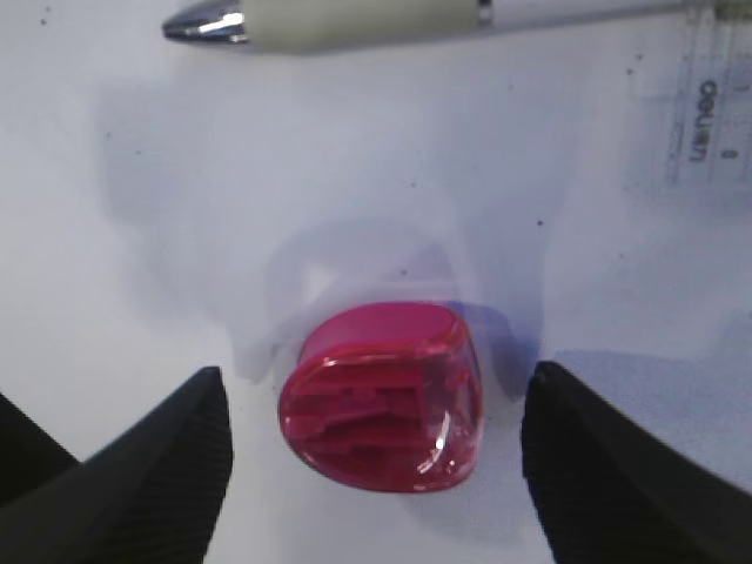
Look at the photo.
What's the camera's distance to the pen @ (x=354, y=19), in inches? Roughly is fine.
4 inches
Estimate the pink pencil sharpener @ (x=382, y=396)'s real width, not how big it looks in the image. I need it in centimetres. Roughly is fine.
4 centimetres
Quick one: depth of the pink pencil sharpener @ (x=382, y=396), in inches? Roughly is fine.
4 inches
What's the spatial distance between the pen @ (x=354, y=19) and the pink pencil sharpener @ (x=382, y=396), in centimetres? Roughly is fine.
7 centimetres
